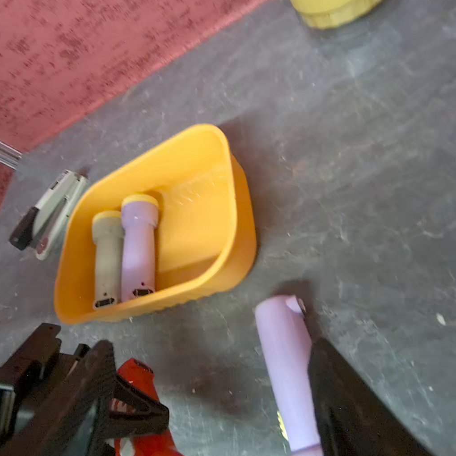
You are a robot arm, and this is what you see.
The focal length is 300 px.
> With fingertips that can travel 21 in in a straight line, would the gripper fail to reach the lilac flashlight at (139, 246)? (Y/N)
N
> Getting the pale green flashlight at (107, 251) to the orange-yellow tray at (203, 143) means moving it which way on screen, right or left?
right
> Considering only the image's vertical axis, to reach the pale green flashlight at (107, 251), which way does the orange-yellow tray at (203, 143) need to move?
down
